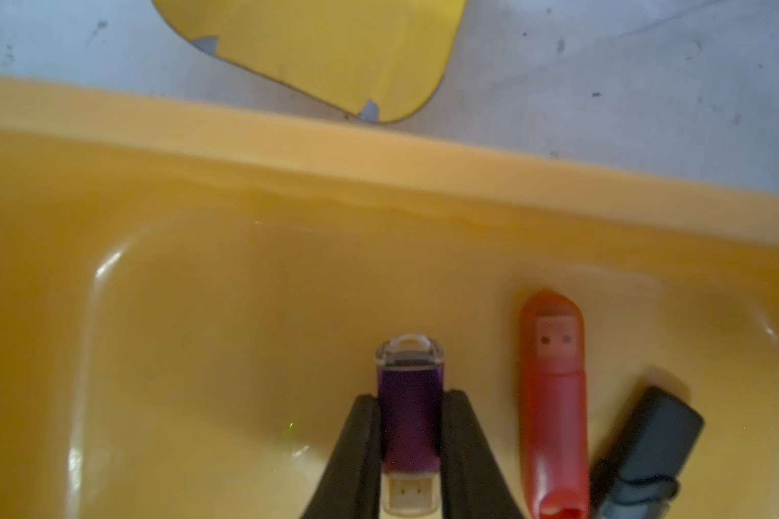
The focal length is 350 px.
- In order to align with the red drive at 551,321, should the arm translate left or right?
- right
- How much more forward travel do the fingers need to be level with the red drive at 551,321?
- around 1.1 centimetres
